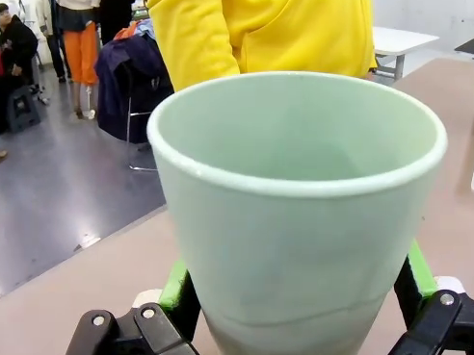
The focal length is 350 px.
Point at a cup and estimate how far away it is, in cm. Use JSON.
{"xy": [296, 215], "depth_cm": 6.8}
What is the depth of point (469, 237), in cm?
27.5
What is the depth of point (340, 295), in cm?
8.3
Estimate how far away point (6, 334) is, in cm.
17.3
